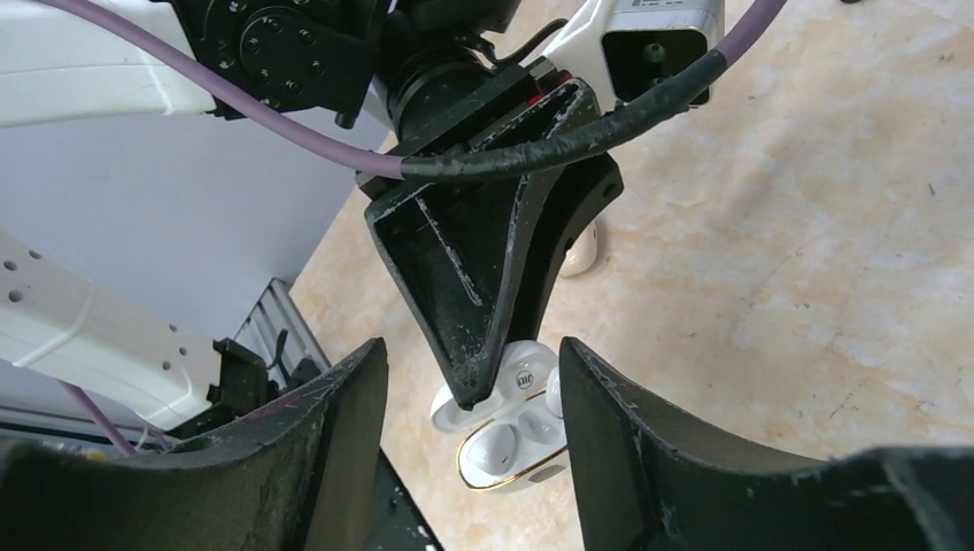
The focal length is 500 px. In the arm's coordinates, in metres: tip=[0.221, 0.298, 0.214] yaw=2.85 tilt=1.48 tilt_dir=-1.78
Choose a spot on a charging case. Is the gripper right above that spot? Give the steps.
Charging case: at (516, 408)
Spot straight below the gripper: (541, 382)
Error right in the picture: about -0.013 m
Error up in the picture: about -0.006 m
Picture right, in the arm's axes = (cos(yaw), sin(yaw)) = (cos(2.85), sin(2.85)) = (-0.958, 0.287)
Picture up, in the arm's axes = (-sin(yaw), cos(yaw)) = (-0.287, -0.958)
Move = error right * picture right + error up * picture up = -0.013 * (-0.958, 0.287) + (-0.006) * (-0.287, -0.958) = (0.014, 0.002) m
Goal = tip + move = (0.221, 0.298) + (0.014, 0.002) = (0.235, 0.300) m
Distance to move = sqrt(0.014^2 + 0.002^2) = 0.014 m
Lined up (within 0.02 m)? 0.014 < 0.02, so yes
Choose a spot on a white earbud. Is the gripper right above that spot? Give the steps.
White earbud: at (492, 450)
Spot straight below the gripper: (541, 382)
Error right in the picture: about -0.022 m
Error up in the picture: about -0.020 m
Picture right, in the arm's axes = (cos(yaw), sin(yaw)) = (cos(2.85), sin(2.85)) = (-0.958, 0.287)
Picture up, in the arm's axes = (-sin(yaw), cos(yaw)) = (-0.287, -0.958)
Move = error right * picture right + error up * picture up = -0.022 * (-0.958, 0.287) + (-0.020) * (-0.287, -0.958) = (0.027, 0.013) m
Goal = tip + move = (0.221, 0.298) + (0.027, 0.013) = (0.248, 0.311) m
Distance to move = sqrt(0.027^2 + 0.013^2) = 0.030 m
Lined up (within 0.02 m)? 0.030 >= 0.02, so no
